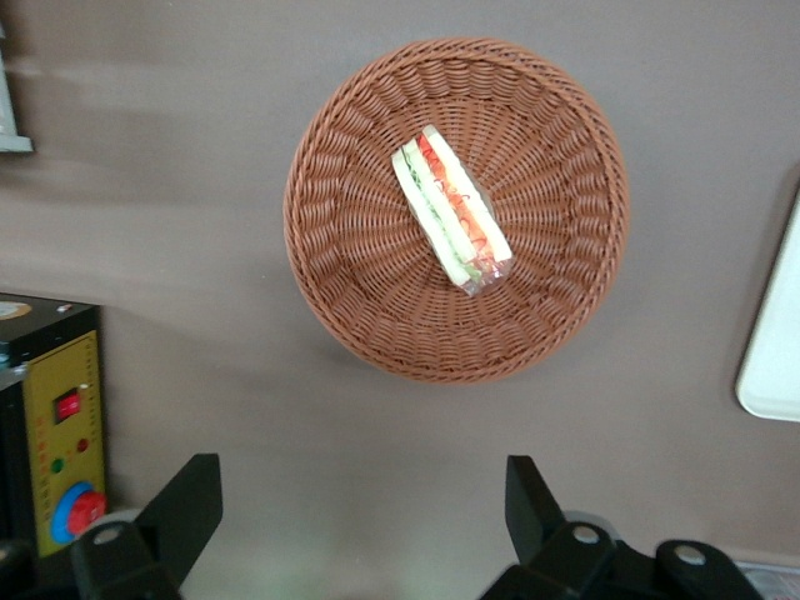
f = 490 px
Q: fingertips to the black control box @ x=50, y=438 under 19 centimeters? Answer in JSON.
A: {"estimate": false}
